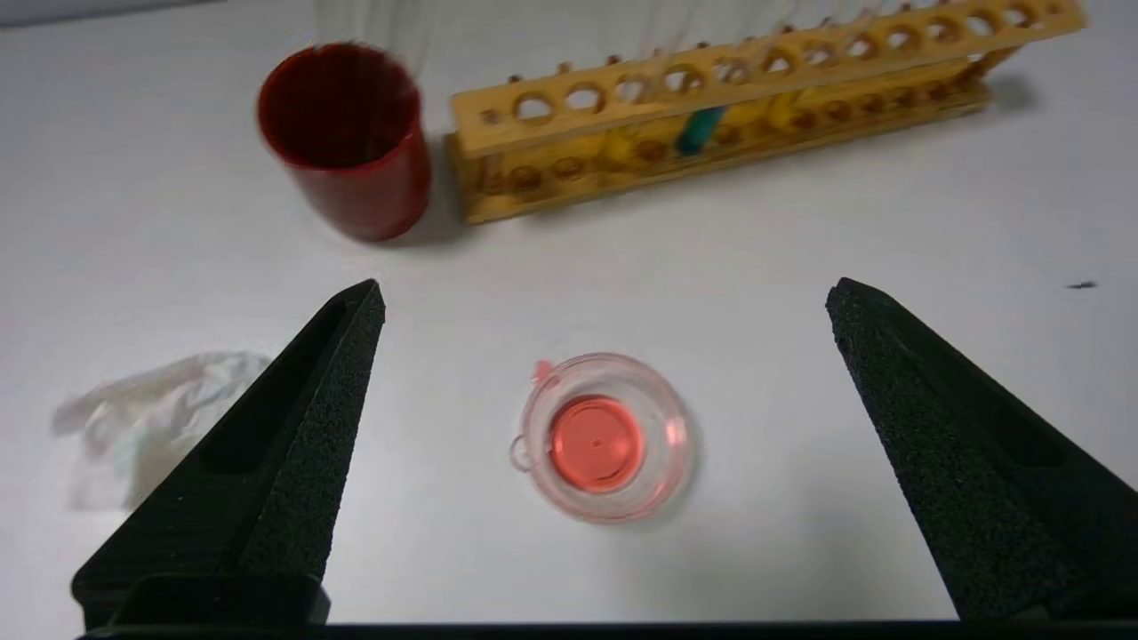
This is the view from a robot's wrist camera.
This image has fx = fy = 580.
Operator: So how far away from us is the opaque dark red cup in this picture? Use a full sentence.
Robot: The opaque dark red cup has a depth from the camera of 32.4cm.
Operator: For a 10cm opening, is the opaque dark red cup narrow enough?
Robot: Yes.
